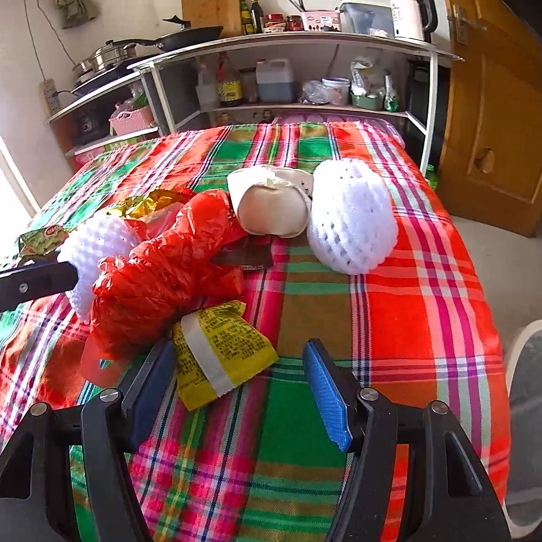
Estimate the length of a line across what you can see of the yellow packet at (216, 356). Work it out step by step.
True size ~ 4.4 cm
Edges: (191, 313), (235, 388)
Size in the image = sqrt((235 - 191)**2 + (388 - 313)**2) = 87 px
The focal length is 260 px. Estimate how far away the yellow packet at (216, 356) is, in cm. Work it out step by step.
Depth = focal length * true size / size in the image = 260 * 4.4 / 87 = 13.1 cm
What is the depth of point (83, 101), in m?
0.79
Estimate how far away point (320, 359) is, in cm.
9.7
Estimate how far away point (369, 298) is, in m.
0.14
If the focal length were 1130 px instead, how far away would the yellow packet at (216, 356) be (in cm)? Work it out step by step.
Depth = focal length * true size / size in the image = 1130 * 4.4 / 87 = 57.1 cm
